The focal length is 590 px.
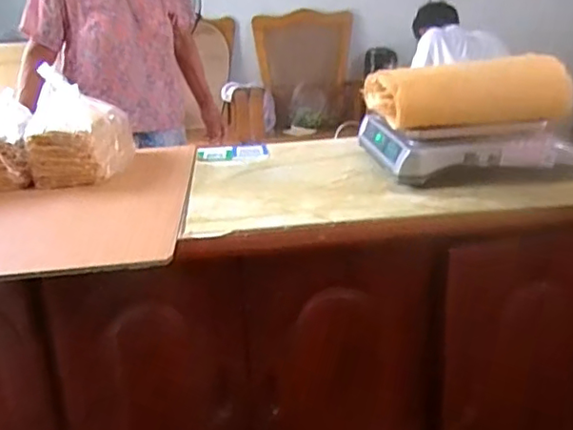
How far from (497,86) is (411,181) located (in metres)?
0.20

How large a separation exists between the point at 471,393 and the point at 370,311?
224mm

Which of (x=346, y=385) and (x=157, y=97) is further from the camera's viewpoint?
(x=157, y=97)

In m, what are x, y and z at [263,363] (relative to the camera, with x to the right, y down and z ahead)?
(-0.040, 0.254, 1.018)

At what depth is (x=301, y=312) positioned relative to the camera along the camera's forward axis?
0.99 metres

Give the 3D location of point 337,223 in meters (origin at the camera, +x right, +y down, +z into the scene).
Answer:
(0.076, 0.013, 0.894)

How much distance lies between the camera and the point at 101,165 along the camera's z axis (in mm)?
1132

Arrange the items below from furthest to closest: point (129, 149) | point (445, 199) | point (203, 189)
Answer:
point (129, 149), point (203, 189), point (445, 199)

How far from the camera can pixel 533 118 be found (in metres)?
0.97

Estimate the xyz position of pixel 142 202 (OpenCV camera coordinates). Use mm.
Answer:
(-251, -22, 1025)

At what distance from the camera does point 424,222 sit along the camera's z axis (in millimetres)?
898

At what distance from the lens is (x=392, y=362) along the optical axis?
3.382 ft

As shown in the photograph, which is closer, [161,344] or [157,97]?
[161,344]

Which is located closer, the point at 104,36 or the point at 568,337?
the point at 568,337

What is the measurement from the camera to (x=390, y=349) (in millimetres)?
1022

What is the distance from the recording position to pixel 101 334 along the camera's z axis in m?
0.95

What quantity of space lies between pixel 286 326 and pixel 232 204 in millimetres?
224

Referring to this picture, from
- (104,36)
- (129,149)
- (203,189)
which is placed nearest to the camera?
(203,189)

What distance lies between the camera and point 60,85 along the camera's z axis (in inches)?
46.64

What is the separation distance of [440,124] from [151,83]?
94.7cm

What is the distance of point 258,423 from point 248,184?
429 millimetres

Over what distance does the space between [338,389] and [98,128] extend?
667 millimetres

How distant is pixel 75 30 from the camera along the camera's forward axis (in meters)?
1.57
